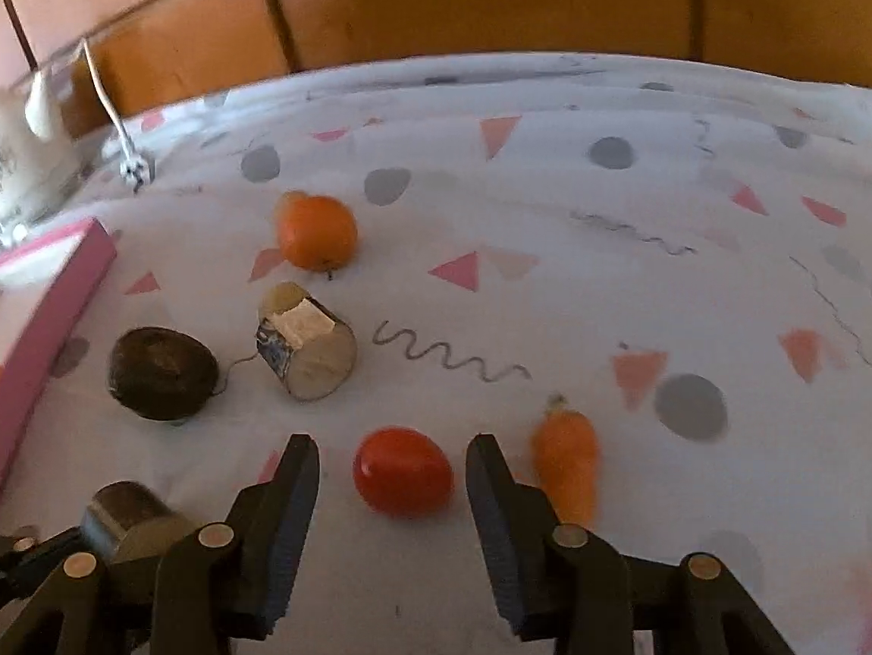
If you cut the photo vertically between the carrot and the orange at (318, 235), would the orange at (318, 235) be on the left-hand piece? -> yes
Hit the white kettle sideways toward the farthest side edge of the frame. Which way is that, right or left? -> right
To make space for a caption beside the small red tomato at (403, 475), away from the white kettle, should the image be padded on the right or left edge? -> right
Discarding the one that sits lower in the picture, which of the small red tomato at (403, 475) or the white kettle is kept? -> the white kettle
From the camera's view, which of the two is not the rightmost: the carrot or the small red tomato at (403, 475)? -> the small red tomato
